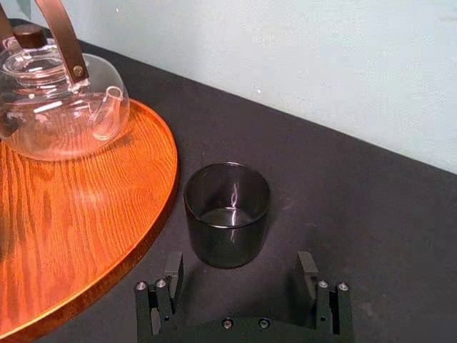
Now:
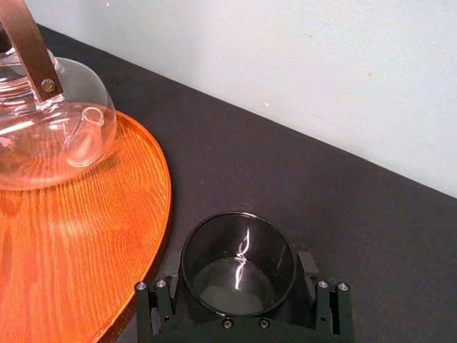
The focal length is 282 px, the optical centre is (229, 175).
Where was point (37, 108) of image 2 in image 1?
[68, 90]
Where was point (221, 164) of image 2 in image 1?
[219, 139]
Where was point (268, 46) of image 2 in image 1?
[256, 39]
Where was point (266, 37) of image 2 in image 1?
[255, 31]
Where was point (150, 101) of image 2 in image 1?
[157, 92]
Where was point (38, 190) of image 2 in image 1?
[67, 161]
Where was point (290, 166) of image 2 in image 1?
[278, 139]
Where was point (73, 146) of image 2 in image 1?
[97, 121]
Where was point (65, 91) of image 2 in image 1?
[90, 77]
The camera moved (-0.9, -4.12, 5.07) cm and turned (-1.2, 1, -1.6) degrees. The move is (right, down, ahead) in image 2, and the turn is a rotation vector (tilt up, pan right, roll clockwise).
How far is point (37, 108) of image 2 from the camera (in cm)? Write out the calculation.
In image 1: (68, 90)
Lens distortion: small
Corrected for the turn = (68, 90) rotated by (1.2, -1, 1.6) degrees = (63, 78)
Disparity in y = 78 - 108 = -30 px
Pixels from centre = 78 - 175 = -97 px
Depth = (focal length * move down - pixels from centre * move ahead) / disparity = (282 * (-4.12) - (-97) * 5.07) / (-30) = (-1161.84 - (-491.79)) / (-30) = -670.05 / (-30) = 22.3 cm
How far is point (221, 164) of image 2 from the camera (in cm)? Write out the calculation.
In image 1: (219, 139)
Lens distortion: small
Corrected for the turn = (219, 139) rotated by (1.2, -1, 1.6) degrees = (215, 133)
Disparity in y = 133 - 164 = -31 px
Pixels from centre = 133 - 175 = -42 px
Depth = (focal length * move down - pixels from centre * move ahead) / disparity = (282 * (-4.12) - (-42) * 5.07) / (-31) = (-1161.84 - (-212.94)) / (-31) = -948.9 / (-31) = 30.6 cm
